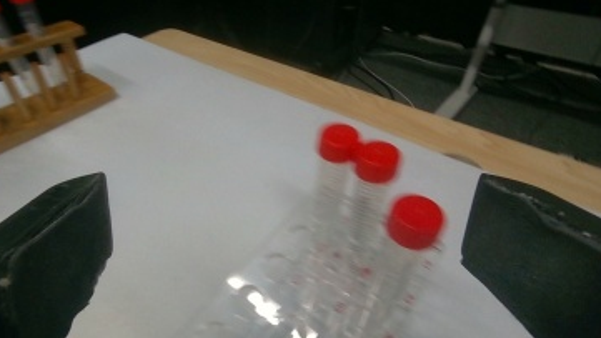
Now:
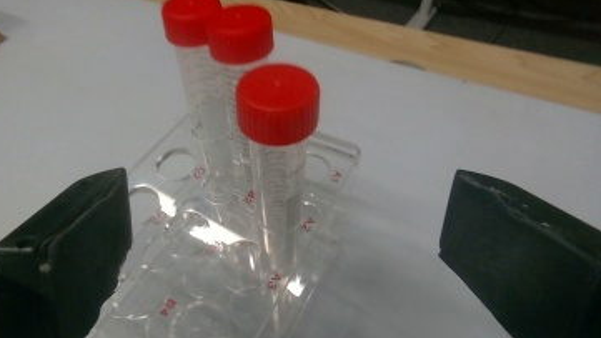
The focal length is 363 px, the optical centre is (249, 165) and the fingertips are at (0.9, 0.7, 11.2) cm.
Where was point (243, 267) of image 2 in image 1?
[344, 321]
